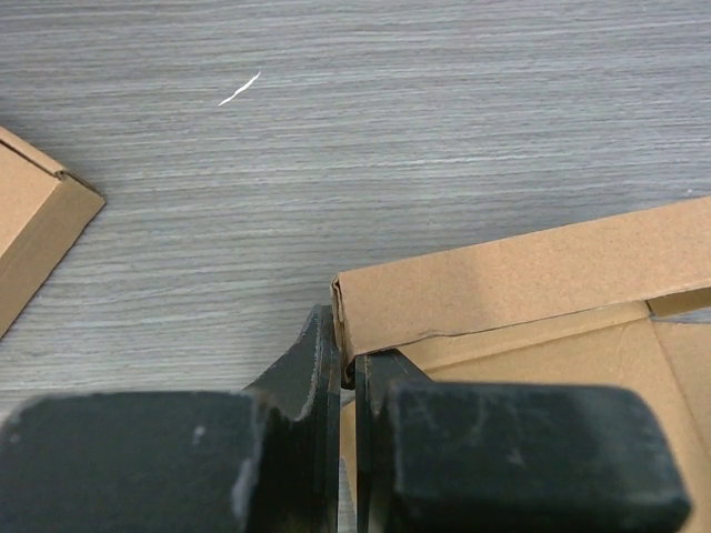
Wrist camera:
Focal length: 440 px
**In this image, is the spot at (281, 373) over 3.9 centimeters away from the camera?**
yes

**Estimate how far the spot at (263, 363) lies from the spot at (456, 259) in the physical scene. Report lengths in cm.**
The distance of the spot at (456, 259) from the spot at (263, 363) is about 10.8 centimeters.

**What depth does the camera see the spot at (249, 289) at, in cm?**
The z-distance from the camera to the spot at (249, 289) is 19.1 centimeters.

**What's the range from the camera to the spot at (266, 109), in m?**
Relative to the camera, the spot at (266, 109) sits at a depth of 0.210 meters.

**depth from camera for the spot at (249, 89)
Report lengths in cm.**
From the viewpoint of this photo, the spot at (249, 89) is 21.2 centimeters away.

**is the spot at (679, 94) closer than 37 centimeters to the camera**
yes

